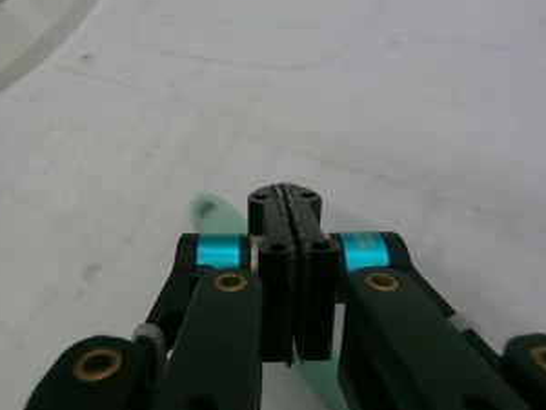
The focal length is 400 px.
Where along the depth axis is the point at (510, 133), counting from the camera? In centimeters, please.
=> Somewhere near 12.5cm.
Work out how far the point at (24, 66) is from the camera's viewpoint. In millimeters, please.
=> It's roughly 247mm from the lens.
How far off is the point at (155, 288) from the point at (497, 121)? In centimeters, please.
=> ~12.7cm
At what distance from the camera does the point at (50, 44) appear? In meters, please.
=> Around 0.248m.
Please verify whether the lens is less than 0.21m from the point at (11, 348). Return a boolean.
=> true
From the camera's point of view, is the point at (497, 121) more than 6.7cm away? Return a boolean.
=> true
